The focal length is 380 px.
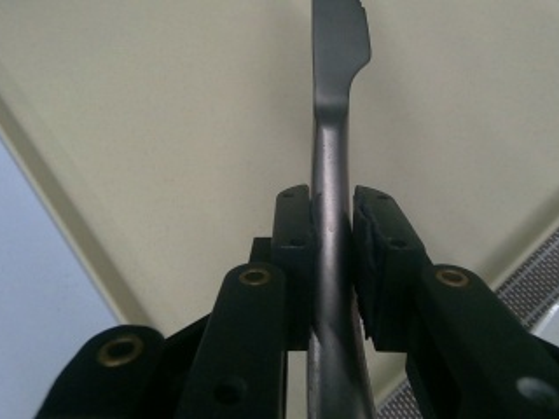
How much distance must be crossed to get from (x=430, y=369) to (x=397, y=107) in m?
0.14

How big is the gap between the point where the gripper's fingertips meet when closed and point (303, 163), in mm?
72

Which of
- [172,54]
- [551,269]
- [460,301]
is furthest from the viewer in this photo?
[172,54]

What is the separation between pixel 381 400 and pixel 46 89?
0.22 metres

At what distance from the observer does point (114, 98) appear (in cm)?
20.2

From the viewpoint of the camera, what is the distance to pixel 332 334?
0.290 ft

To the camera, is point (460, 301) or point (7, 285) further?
point (7, 285)

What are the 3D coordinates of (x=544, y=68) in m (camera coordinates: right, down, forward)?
(0.127, -0.068, 0.174)

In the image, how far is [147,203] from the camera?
0.595ft

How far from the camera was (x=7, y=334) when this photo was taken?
17.4 cm

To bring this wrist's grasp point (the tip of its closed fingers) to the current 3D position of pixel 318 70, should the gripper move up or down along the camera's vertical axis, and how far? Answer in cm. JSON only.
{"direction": "up", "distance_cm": 4.7}

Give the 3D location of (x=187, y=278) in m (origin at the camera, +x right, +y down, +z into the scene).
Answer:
(-0.040, 0.030, 0.168)

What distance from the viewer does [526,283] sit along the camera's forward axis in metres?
0.15

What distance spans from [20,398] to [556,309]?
20.8cm

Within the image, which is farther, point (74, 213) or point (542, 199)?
point (74, 213)

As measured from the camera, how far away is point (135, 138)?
0.19m

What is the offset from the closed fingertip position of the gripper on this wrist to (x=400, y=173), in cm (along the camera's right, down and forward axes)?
(4.0, -2.5, 5.7)

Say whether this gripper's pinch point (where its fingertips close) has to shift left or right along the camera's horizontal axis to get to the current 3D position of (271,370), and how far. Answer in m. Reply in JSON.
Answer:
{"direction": "left", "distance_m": 0.016}

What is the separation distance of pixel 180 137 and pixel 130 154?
2.6cm

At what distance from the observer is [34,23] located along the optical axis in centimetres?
22.5

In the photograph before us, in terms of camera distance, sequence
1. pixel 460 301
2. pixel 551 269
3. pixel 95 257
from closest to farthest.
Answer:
pixel 460 301 → pixel 551 269 → pixel 95 257

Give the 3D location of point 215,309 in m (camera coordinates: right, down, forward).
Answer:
(-0.011, 0.017, 0.066)

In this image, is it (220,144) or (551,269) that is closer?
(551,269)

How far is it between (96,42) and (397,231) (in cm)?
20.8

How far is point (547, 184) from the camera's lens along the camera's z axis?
158 millimetres

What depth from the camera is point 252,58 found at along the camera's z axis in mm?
198
